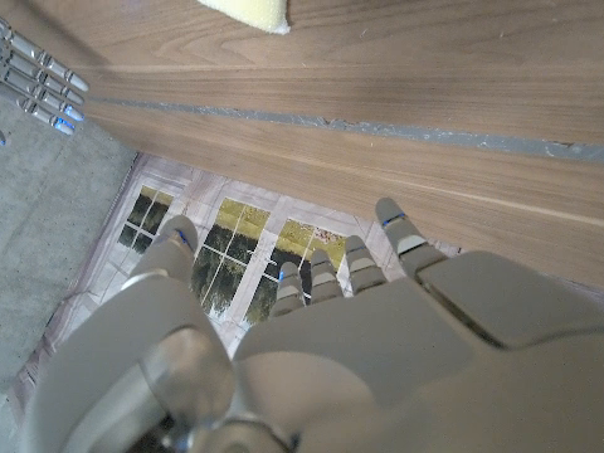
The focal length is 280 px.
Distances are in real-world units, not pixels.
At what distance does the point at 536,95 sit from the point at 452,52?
2.44 inches

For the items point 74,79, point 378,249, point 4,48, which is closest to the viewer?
point 4,48

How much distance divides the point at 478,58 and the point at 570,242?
266 mm

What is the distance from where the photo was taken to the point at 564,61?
18.8 centimetres

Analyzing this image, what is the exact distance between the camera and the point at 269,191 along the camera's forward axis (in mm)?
660

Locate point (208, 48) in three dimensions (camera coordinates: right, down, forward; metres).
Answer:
(-0.104, -0.180, 0.301)

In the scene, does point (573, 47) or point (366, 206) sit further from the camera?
point (366, 206)

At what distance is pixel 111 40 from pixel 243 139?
22.2cm

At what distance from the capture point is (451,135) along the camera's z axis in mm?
278

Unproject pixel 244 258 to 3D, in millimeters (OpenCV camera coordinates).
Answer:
(-132, 67, 621)

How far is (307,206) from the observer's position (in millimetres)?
609

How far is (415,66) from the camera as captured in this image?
0.23 meters

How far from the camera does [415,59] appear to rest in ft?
0.73

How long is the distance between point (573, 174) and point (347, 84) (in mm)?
198

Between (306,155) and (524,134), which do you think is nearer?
(524,134)

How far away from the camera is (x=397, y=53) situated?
0.730 feet

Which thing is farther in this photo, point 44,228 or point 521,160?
point 44,228

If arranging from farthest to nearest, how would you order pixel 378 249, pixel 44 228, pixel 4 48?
1. pixel 44 228
2. pixel 378 249
3. pixel 4 48

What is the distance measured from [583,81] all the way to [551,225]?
0.19 m

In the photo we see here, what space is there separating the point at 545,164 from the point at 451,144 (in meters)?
0.07

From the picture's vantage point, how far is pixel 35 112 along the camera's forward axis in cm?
35.6

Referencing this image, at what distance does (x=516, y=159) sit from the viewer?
10.78 inches

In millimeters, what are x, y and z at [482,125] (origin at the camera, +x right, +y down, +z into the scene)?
(145, -76, 254)
